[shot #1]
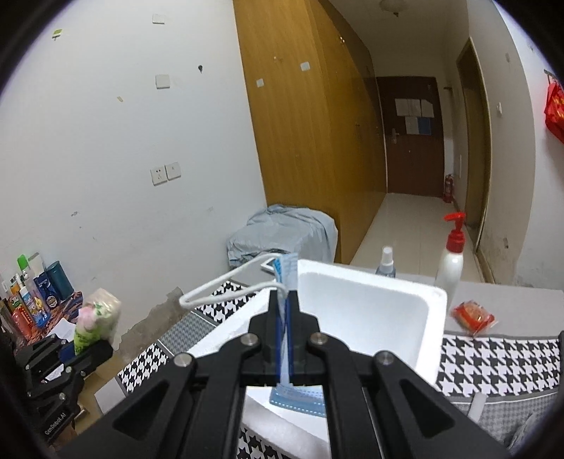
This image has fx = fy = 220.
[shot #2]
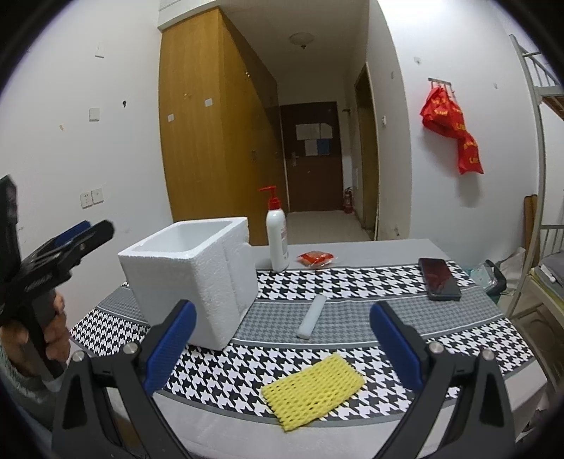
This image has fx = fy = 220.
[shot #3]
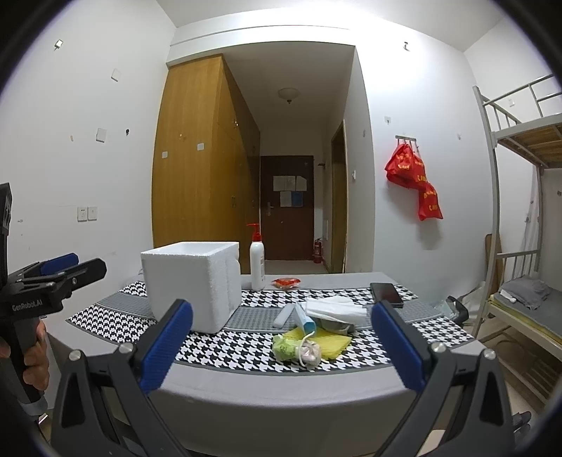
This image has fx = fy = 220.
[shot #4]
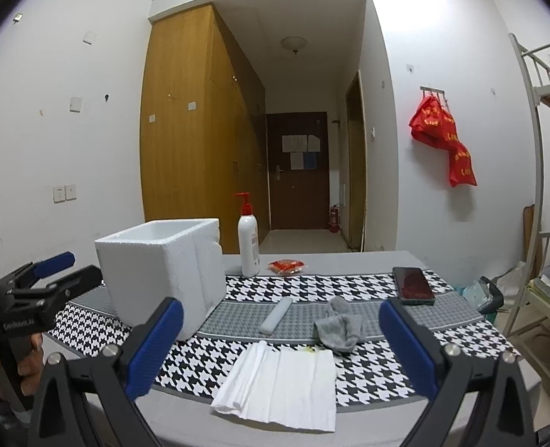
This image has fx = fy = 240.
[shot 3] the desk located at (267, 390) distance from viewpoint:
241 mm
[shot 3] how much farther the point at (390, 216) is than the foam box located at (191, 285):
1082 mm
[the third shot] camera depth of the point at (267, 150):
3989 mm
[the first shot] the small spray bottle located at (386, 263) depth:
308 mm
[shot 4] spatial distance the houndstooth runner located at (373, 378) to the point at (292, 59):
3403 mm
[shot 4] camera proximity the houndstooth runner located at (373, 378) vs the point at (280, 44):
the houndstooth runner located at (373, 378)
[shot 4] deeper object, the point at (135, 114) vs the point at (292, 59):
the point at (292, 59)
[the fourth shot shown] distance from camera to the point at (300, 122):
3759 mm
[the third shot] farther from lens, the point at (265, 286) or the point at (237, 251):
the point at (265, 286)
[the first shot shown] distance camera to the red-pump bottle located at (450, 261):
223 mm
